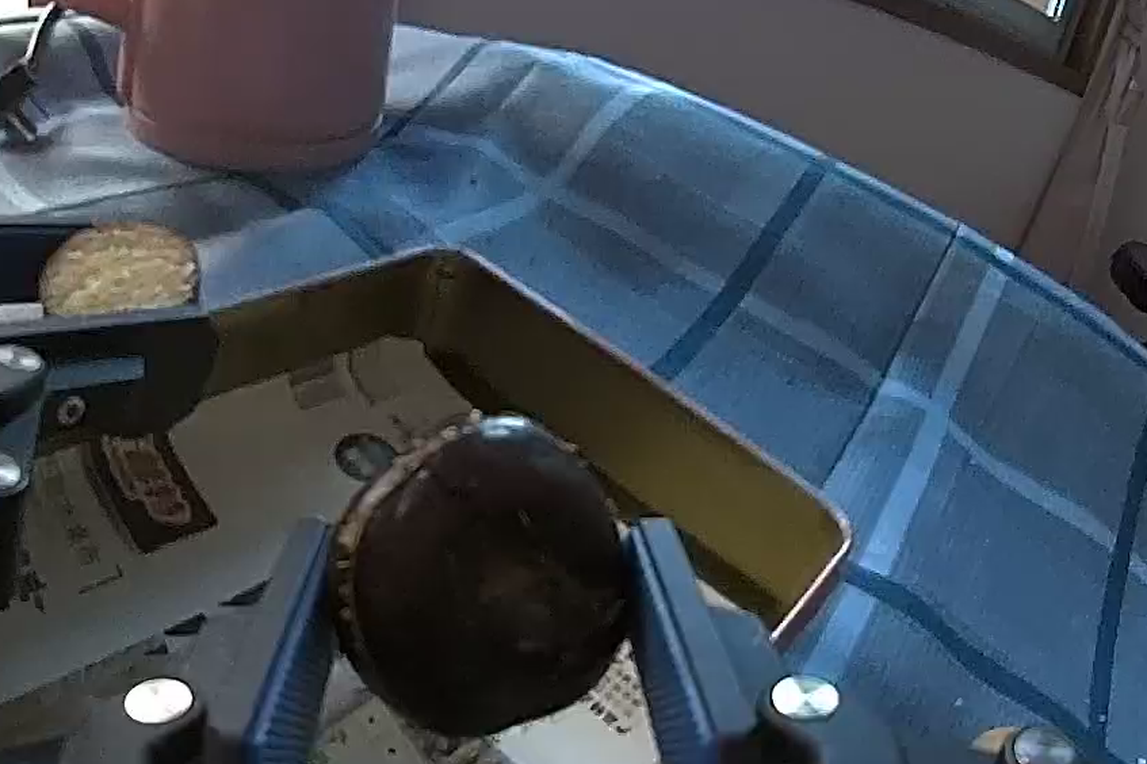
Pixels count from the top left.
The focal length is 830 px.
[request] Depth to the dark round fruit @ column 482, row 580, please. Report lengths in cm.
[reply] around 10.0 cm
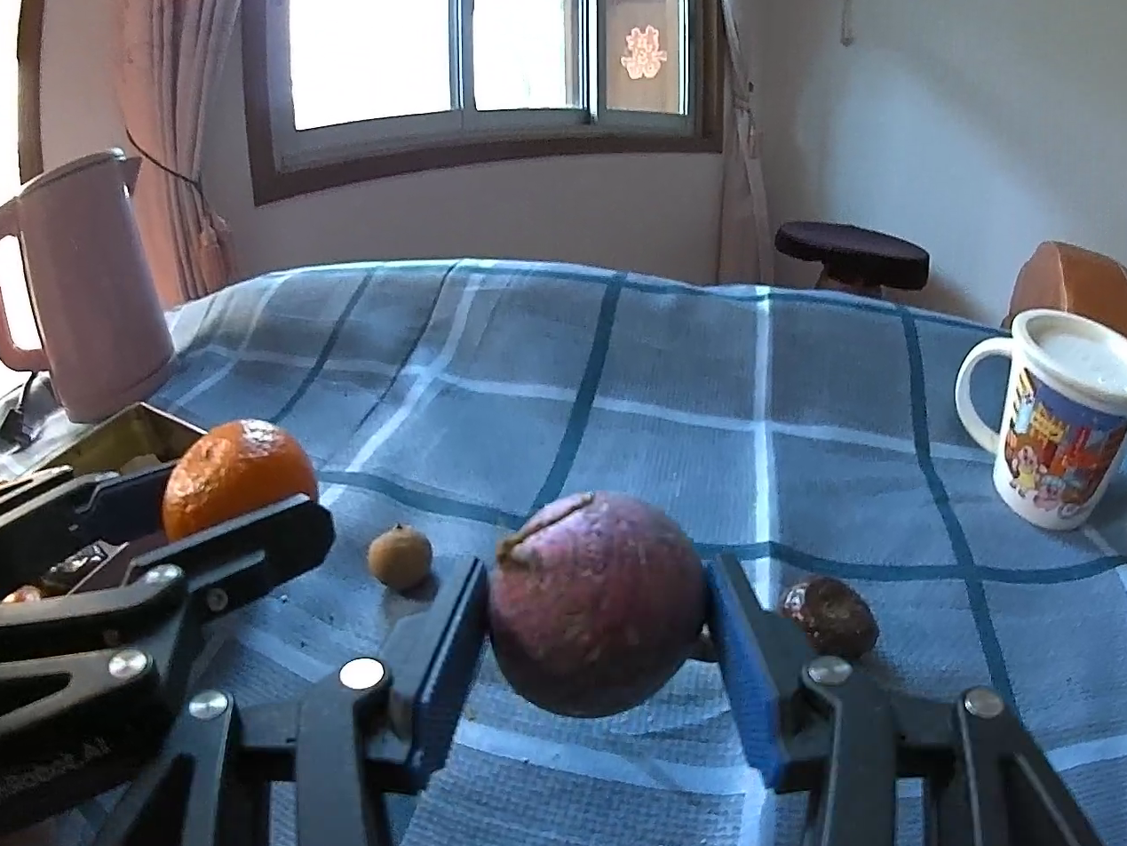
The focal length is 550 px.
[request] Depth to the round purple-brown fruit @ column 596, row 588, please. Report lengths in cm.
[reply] around 9.5 cm
